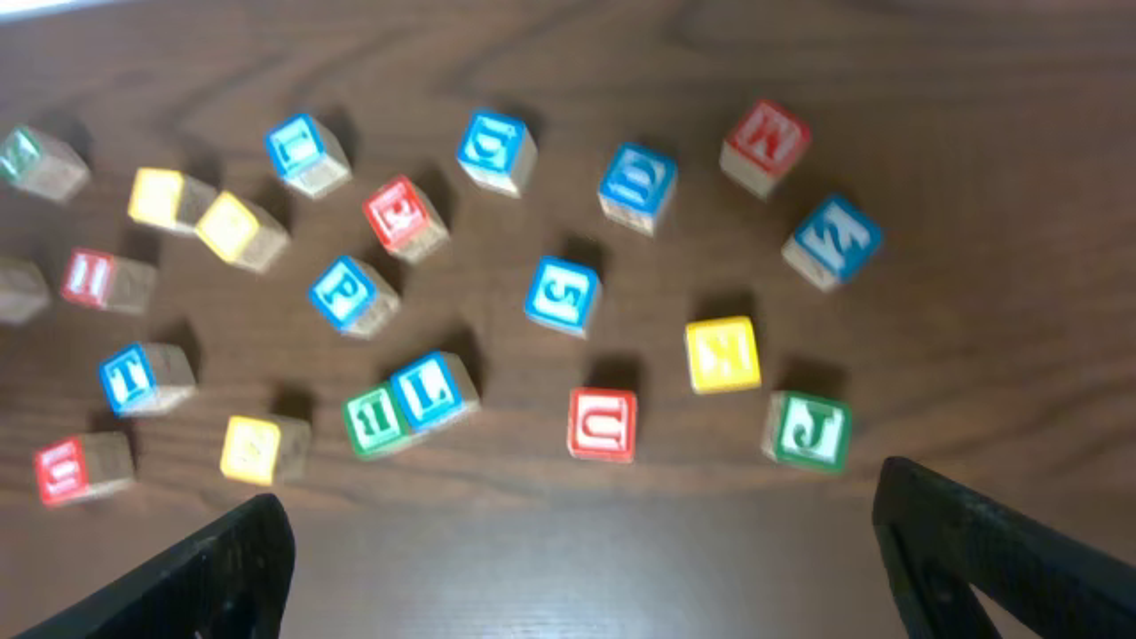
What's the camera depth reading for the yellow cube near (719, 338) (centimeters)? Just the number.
26.8
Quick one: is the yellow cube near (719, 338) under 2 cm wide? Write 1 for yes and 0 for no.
0
